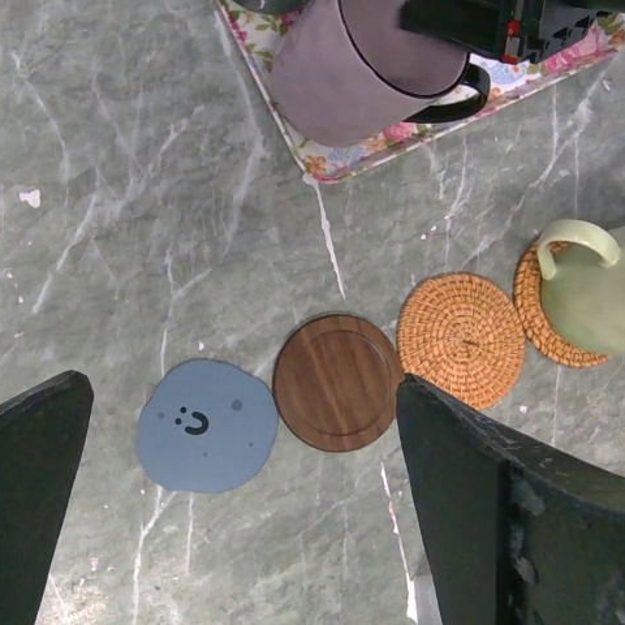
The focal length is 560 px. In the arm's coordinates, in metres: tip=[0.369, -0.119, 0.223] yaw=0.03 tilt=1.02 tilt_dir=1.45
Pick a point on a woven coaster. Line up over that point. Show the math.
Woven coaster: at (461, 337)
Where the gripper would land: (173, 380)
Error right in the image ≈ 0.198 m
Error up in the image ≈ 0.032 m
Image right, in the arm's axes = (cos(yaw), sin(yaw)) = (cos(0.03), sin(0.03)) = (1.000, 0.030)
Image up, in the arm's axes = (-sin(yaw), cos(yaw)) = (-0.030, 1.000)
Move = error right * image right + error up * image up = 0.198 * (1.000, 0.030) + 0.032 * (-0.030, 1.000) = (0.197, 0.038) m
Goal = tip + move = (0.369, -0.119) + (0.197, 0.038) = (0.566, -0.081) m
Distance to move = sqrt(0.197^2 + 0.038^2) = 0.201 m
Already lined up (within 0.02 m)? 0.201 >= 0.02, so no
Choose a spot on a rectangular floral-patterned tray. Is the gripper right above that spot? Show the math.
Rectangular floral-patterned tray: at (331, 163)
Where the gripper would land: (173, 380)
Error right in the image ≈ 0.100 m
Error up in the image ≈ 0.147 m
Image right, in the arm's axes = (cos(yaw), sin(yaw)) = (cos(0.03), sin(0.03)) = (1.000, 0.030)
Image up, in the arm's axes = (-sin(yaw), cos(yaw)) = (-0.030, 1.000)
Move = error right * image right + error up * image up = 0.100 * (1.000, 0.030) + 0.147 * (-0.030, 1.000) = (0.096, 0.150) m
Goal = tip + move = (0.369, -0.119) + (0.096, 0.150) = (0.465, 0.031) m
Distance to move = sqrt(0.096^2 + 0.150^2) = 0.178 m
Lined up (within 0.02 m)? 0.178 >= 0.02, so no
